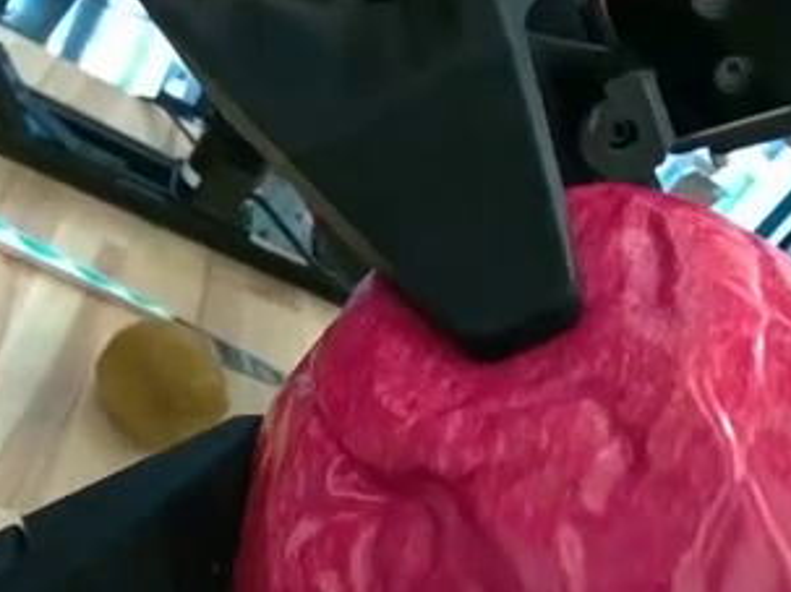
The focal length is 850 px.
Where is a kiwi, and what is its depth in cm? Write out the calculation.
Location: (163, 392)
Edge pixels: (103, 409), (213, 354)
Apparent size = √((213 − 103)² + (409 − 354)²) = 123 px
True size ≈ 6.1 cm
Depth = focal length × true size / apparent size = 850 × 6.1 / 123 = 42.2 cm
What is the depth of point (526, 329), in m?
0.076
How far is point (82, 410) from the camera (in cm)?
44.4
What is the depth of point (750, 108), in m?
0.182
